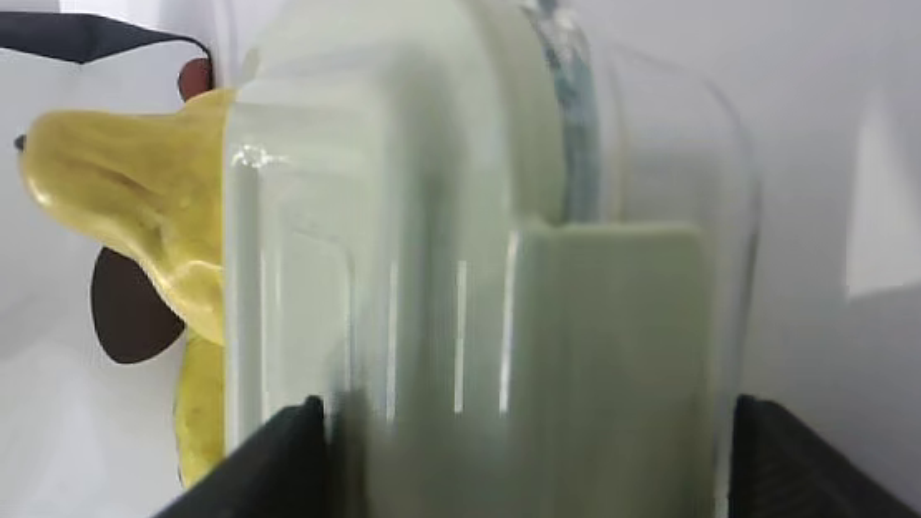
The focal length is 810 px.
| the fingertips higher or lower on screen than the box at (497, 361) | lower |
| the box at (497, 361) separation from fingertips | 3.9 centimetres |
